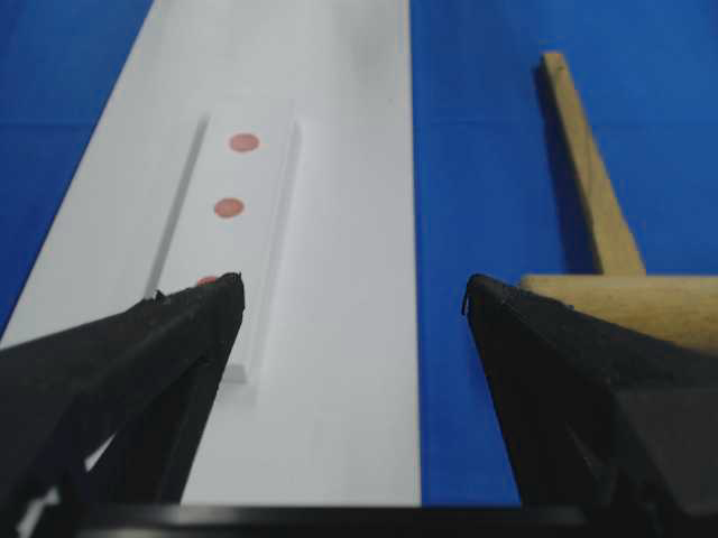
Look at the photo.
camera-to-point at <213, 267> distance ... 40.8 cm
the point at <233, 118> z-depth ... 50.3 cm
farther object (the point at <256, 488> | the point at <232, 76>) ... the point at <232, 76>
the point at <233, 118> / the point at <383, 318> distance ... 19.5 cm
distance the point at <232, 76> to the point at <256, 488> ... 34.8 cm
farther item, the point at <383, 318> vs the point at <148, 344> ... the point at <383, 318>
